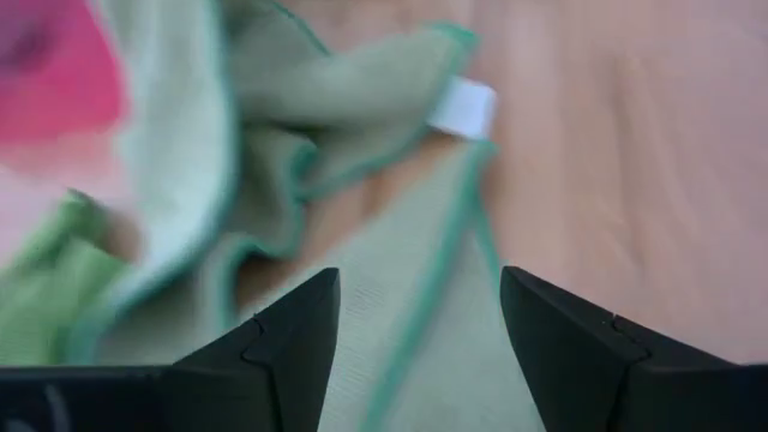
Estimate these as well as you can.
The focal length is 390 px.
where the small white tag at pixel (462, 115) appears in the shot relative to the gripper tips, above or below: above
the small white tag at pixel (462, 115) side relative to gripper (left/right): right
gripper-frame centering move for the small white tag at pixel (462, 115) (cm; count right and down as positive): (2.7, -3.8)
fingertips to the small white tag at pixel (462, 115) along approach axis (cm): 10.1
